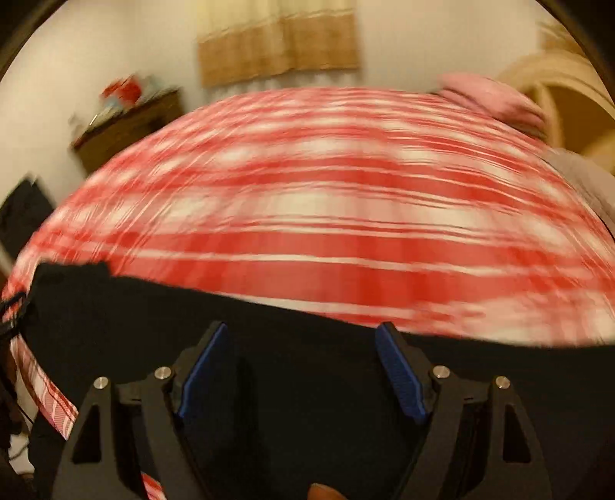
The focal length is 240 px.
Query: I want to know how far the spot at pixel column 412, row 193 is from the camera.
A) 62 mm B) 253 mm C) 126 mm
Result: B
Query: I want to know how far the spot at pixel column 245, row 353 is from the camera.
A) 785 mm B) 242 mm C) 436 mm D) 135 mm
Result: D
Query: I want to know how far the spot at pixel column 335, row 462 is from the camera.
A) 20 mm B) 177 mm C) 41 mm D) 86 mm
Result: D
